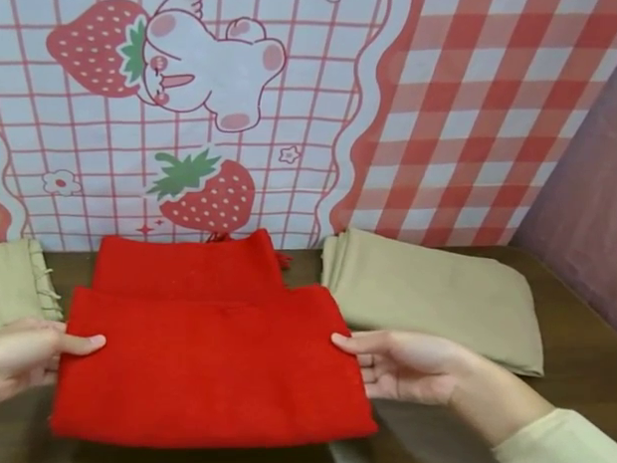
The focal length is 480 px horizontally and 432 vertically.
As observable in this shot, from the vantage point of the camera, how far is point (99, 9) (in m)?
0.436

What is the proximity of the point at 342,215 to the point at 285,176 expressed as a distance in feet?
0.374

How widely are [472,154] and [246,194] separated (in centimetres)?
29.1

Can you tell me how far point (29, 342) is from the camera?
329 mm

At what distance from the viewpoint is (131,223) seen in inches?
24.67

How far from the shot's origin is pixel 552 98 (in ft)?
2.216

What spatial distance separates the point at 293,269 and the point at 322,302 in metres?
0.212

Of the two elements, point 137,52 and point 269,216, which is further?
point 269,216

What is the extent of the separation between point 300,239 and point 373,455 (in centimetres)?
33.5

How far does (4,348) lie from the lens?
1.032 ft

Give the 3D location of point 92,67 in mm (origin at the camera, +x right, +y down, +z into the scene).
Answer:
(-222, -192, 470)

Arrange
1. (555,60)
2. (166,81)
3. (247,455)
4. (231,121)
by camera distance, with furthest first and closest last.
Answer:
1. (555,60)
2. (231,121)
3. (166,81)
4. (247,455)

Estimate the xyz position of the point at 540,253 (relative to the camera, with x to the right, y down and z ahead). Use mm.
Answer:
(319, 35, 810)

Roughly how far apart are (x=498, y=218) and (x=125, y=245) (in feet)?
1.741

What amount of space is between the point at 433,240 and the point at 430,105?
0.783 ft

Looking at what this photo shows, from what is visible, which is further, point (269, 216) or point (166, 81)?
point (269, 216)

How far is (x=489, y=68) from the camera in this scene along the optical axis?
2.036 ft

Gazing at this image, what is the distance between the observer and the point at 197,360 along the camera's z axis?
422 millimetres

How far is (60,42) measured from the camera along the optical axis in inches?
17.18

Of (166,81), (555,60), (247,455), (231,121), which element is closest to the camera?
(247,455)

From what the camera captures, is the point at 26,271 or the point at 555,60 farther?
the point at 555,60

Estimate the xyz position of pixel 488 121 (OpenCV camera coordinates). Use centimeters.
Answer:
(21.0, -14.8, 67.0)

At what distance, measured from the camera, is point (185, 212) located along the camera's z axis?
0.637 meters
